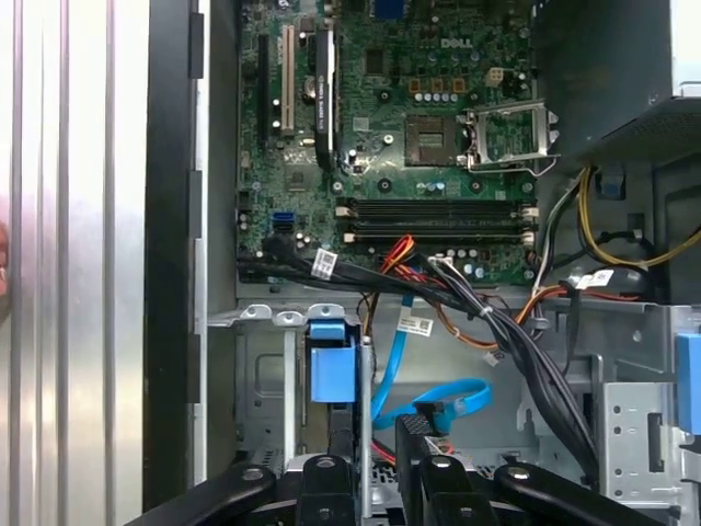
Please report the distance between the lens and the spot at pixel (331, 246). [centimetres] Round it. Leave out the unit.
36
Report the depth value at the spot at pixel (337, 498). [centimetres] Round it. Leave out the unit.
9
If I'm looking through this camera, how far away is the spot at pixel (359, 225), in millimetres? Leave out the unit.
346
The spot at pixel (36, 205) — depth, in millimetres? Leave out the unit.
373
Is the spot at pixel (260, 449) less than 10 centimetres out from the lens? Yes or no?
No
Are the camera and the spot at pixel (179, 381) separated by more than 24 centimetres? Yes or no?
No
